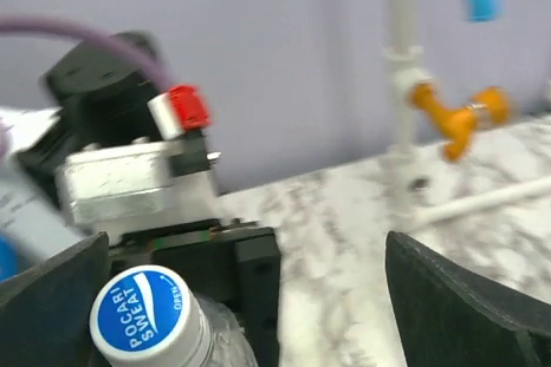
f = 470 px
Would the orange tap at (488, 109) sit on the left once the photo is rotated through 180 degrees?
yes

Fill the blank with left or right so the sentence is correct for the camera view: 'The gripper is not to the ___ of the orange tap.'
right

